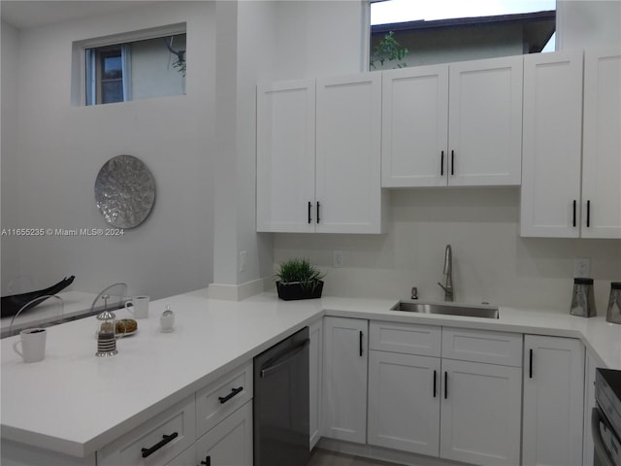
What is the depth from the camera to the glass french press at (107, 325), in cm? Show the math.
Edge pixels: (107, 295), (107, 356)
Actual size across the view ≈ 22.7 cm
Apparent size = 356 − 295 = 61 px
Focal length ≈ 440 px
Depth = focal length × actual size / apparent size = 440 × 22.7 / 61 = 163.7 cm
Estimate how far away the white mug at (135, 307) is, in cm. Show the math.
Edge pixels: (125, 306), (149, 306)
Actual size across the view ≈ 12.0 cm
Apparent size = 149 − 125 = 24 px
Depth = focal length × actual size / apparent size = 440 × 12.0 / 24 = 220.0 cm
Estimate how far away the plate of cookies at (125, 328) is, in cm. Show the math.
Edge pixels: (115, 327), (137, 327)
Actual size across the view ≈ 9.7 cm
Apparent size = 137 − 115 = 22 px
Depth = focal length × actual size / apparent size = 440 × 9.7 / 22 = 194.0 cm
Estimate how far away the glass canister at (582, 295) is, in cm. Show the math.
Edge pixels: (582, 277), (582, 317)
Actual size across the view ≈ 22.1 cm
Apparent size = 317 − 277 = 40 px
Depth = focal length × actual size / apparent size = 440 × 22.1 / 40 = 243.1 cm
